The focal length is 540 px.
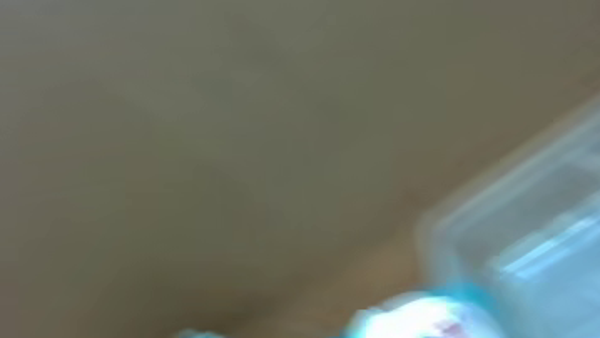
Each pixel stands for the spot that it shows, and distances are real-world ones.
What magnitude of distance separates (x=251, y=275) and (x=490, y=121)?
39.6 centimetres

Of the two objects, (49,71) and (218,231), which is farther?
(218,231)

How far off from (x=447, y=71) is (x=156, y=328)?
1.947 ft

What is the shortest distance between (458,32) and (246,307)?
0.507 meters

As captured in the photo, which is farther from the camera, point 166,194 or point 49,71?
point 166,194

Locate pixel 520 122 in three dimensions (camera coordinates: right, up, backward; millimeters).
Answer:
(269, 56, -648)

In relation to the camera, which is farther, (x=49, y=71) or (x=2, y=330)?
(x=2, y=330)

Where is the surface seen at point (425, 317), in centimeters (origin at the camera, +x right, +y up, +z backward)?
(13.3, -15.6, -55.5)

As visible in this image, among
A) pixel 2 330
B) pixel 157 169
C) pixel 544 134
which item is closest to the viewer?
pixel 544 134

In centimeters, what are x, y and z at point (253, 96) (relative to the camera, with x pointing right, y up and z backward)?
(-5.1, 8.1, -62.6)

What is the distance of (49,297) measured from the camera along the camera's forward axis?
2.679 ft

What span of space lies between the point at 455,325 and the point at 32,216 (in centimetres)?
54.9

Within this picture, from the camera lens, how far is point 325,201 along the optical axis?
0.716 m

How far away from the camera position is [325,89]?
2.044 feet

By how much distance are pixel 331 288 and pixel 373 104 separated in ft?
0.864

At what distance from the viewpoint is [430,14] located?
574 millimetres

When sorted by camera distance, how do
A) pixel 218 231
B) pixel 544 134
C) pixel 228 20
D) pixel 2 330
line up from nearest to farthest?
pixel 228 20, pixel 544 134, pixel 218 231, pixel 2 330

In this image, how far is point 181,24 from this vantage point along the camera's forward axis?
0.578 meters

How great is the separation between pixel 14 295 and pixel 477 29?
735mm

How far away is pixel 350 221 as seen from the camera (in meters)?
0.736

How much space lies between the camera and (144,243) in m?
0.756

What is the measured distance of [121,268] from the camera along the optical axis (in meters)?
0.784

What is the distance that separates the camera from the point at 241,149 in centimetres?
66.9
